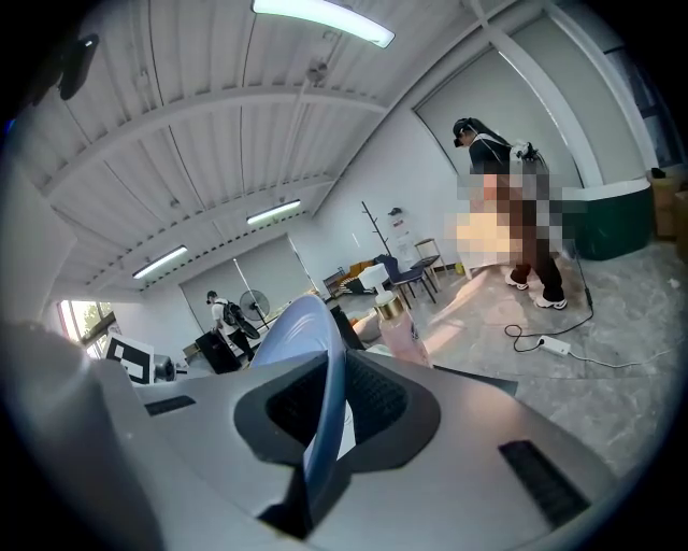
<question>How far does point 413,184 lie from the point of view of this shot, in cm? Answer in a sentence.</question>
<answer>Seen from the camera, point 413,184 lies at a depth of 233.5 centimetres.</answer>
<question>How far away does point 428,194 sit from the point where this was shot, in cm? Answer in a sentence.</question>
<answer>The distance between the lens and point 428,194 is 222.5 centimetres.</answer>
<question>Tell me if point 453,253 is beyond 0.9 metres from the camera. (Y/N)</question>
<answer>Y</answer>
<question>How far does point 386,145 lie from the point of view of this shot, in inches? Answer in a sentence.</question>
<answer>The estimated depth of point 386,145 from the camera is 91.6 inches.</answer>
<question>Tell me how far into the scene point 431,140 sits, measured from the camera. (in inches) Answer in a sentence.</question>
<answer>In this image, the depth of point 431,140 is roughly 70.5 inches.</answer>
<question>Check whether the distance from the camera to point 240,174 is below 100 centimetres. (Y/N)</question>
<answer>N</answer>
